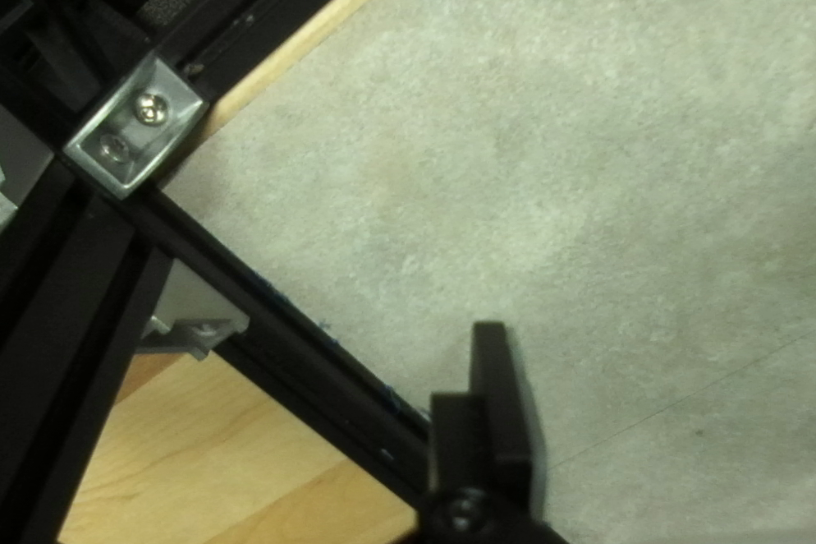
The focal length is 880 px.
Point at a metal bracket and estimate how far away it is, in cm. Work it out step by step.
Pixel: (148, 113)
Edge pixels: (92, 175), (182, 78)
Apparent size = sqrt((182 - 92)**2 + (175 - 78)**2) = 132 px
Real size ~ 3.4 cm
Distance = focal length * real size / apparent size = 880 * 3.4 / 132 = 22.7 cm
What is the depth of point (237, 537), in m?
0.349
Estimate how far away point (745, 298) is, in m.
0.271
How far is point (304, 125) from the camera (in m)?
0.236
